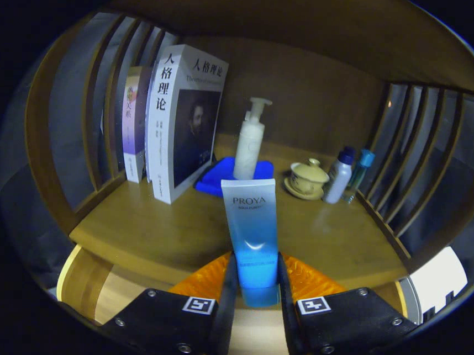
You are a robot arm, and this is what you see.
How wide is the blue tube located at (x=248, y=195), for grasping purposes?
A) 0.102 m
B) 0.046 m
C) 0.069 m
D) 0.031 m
D) 0.031 m
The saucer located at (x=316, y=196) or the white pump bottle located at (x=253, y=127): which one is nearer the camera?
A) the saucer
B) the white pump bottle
B) the white pump bottle
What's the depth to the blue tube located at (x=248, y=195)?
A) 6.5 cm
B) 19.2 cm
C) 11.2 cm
C) 11.2 cm
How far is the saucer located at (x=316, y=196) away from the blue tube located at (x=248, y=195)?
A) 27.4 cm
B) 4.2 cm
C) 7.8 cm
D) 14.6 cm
A) 27.4 cm
